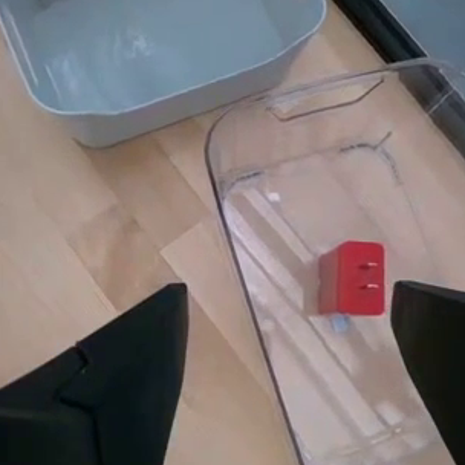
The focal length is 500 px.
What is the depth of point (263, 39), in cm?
39.8
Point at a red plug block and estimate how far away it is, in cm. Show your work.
Location: (352, 263)
Edges: (351, 242), (351, 314)
Apparent span = 314 - 242 = 72 px
Real span ~ 4.5 cm
Depth = focal length * real span / apparent span = 500 * 4.5 / 72 = 31.2 cm
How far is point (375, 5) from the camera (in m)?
0.40
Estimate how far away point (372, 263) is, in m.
0.31
